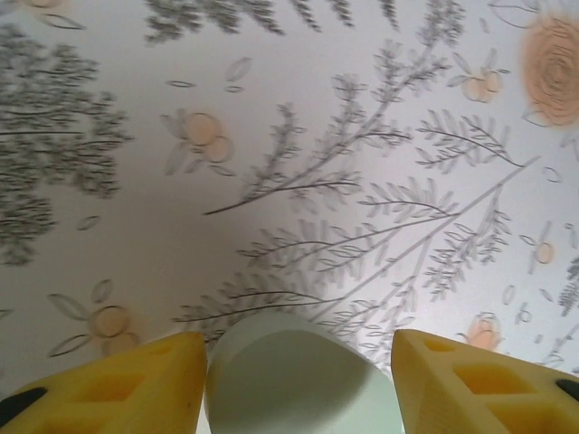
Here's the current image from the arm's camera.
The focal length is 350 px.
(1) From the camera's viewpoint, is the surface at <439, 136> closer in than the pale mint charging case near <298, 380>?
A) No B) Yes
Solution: A) No
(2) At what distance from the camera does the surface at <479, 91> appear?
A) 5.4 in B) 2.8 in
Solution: A) 5.4 in
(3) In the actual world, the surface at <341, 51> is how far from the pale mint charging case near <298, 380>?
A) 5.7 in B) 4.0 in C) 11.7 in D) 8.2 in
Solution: B) 4.0 in
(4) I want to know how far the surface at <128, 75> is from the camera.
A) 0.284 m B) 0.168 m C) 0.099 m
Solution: C) 0.099 m
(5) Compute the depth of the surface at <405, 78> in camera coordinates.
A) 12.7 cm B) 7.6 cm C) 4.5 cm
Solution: A) 12.7 cm
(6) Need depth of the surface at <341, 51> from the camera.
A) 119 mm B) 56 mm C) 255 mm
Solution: A) 119 mm
